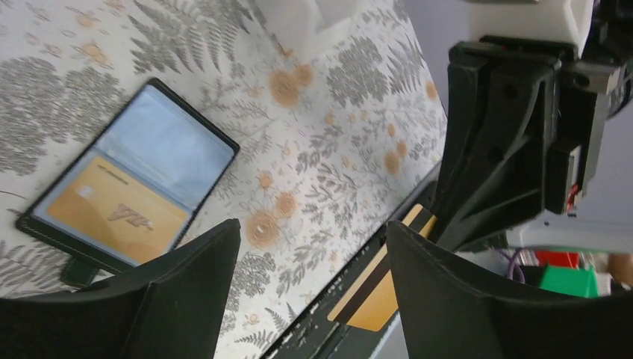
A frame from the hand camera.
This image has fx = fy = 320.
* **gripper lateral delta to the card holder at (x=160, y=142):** left 13.7 centimeters
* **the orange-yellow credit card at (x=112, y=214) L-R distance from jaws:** left 16.1 centimeters
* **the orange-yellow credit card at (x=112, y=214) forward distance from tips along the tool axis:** 6.1 centimeters
